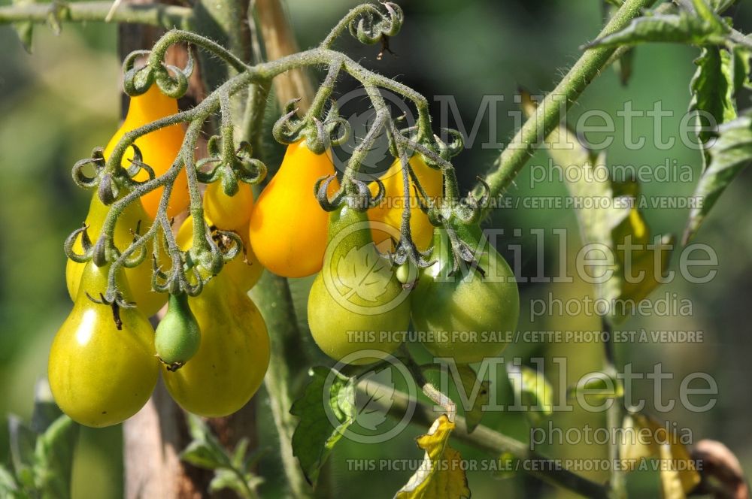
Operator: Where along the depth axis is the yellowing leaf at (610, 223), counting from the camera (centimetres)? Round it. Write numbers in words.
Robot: forty-nine centimetres
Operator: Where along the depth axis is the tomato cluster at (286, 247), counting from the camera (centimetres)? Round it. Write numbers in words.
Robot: forty centimetres
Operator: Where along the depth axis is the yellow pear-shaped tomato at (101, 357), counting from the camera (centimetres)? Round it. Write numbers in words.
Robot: thirty-eight centimetres
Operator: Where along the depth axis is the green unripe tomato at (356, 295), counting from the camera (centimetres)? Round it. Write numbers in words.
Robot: thirty-eight centimetres
